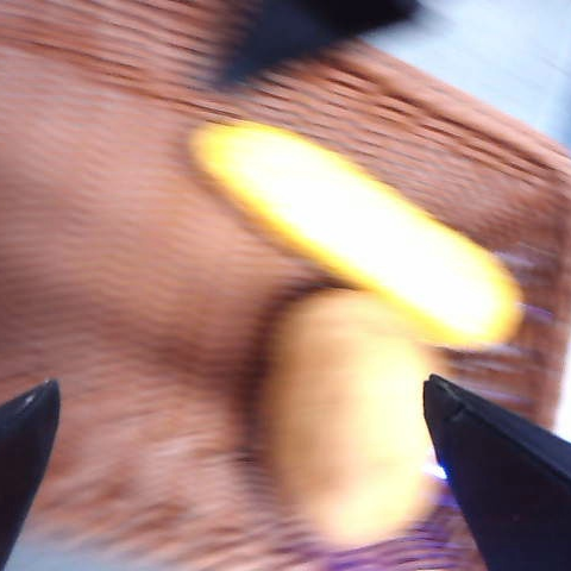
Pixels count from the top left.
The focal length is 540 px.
The side offset from the fingertips to the wicker basket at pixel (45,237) works out to 7.9 centimeters to the left.
The TCP, moving up or down in the tool frame to center on the wicker basket, needs to go 1.4 centimeters up.
In the pointing direction, the distance still to close between the jaws and the wicker basket is 9.5 centimeters.
